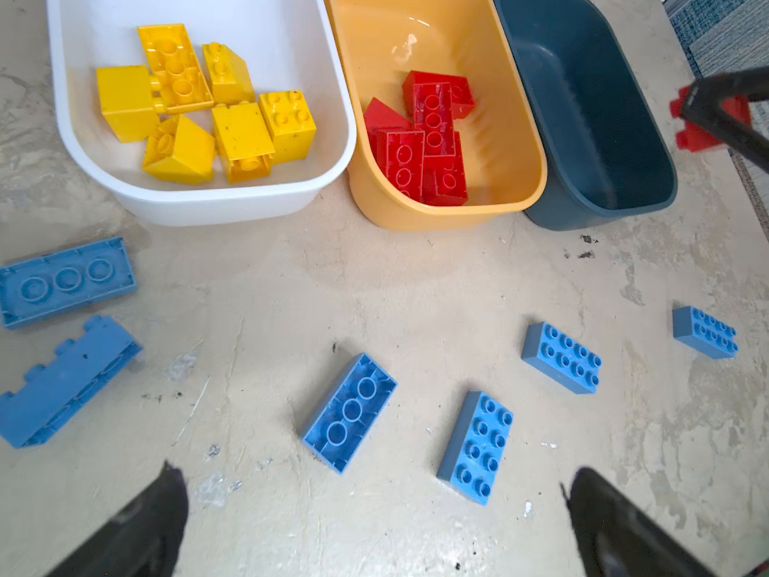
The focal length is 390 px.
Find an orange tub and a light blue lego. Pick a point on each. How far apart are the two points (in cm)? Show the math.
Orange tub: at (413, 14), depth ~ 39.0 cm
Light blue lego: at (556, 354), depth ~ 31.9 cm
Offset across the image ~ 32.4 cm
Depth offset = 39.0 - 31.9 = 7.1 cm
Straight-line distance = sqrt(offset across the image**2 + depth offset**2) = sqrt(32.4**2 + 7.1**2) = 33.2 cm
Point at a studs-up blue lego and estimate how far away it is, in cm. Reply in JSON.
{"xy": [34, 413], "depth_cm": 18.3}
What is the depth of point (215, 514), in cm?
22.3
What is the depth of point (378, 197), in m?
0.274
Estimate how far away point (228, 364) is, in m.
0.248
